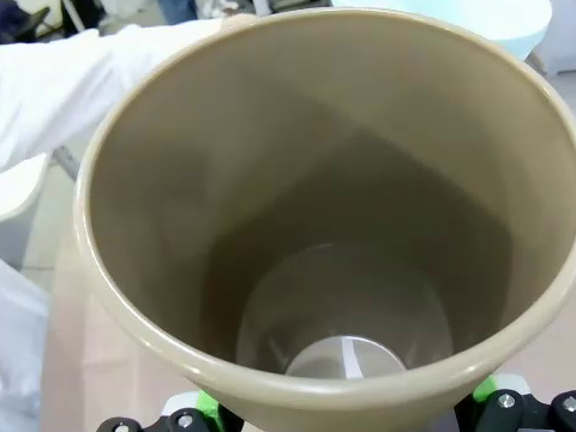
The camera's distance to pixel (280, 87) comes out to 11.1 centimeters.
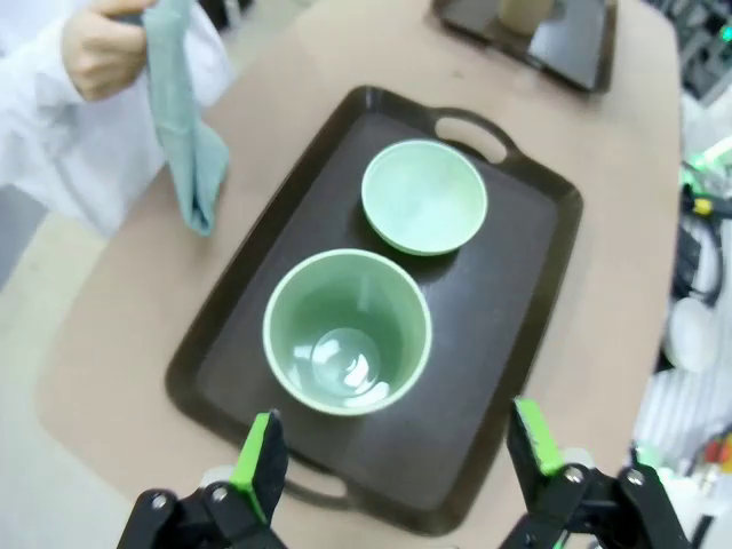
The camera's distance to pixel (162, 371) comes out to 35.3 centimeters.
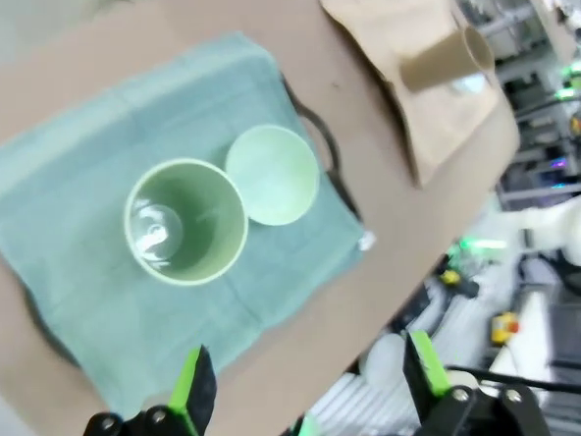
The camera's distance to pixel (149, 435) comes out to 8.0 centimeters.
